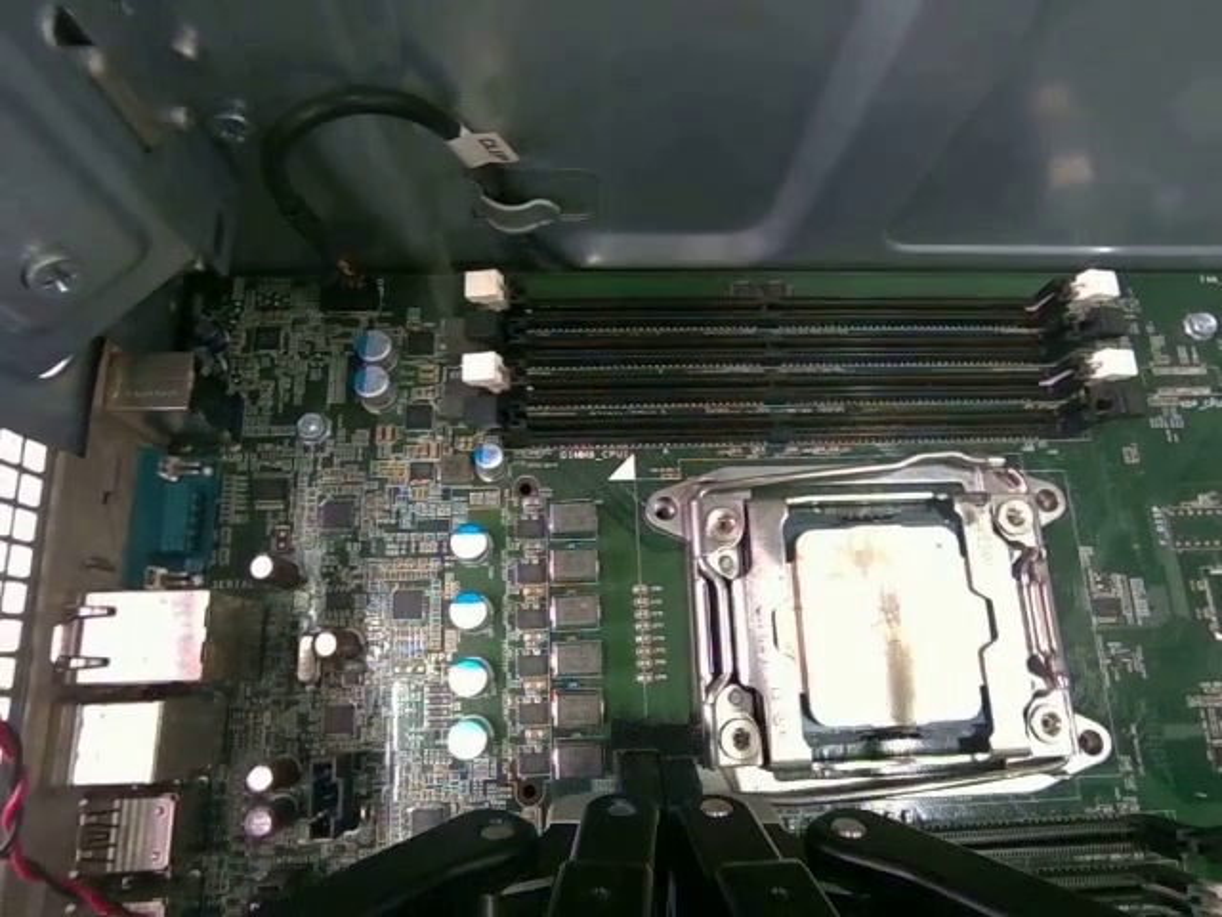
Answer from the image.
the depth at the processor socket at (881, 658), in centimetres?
16.6 centimetres
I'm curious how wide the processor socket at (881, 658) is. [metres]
0.084 metres
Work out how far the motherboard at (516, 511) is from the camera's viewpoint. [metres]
0.178 metres
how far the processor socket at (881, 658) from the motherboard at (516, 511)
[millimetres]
89 millimetres
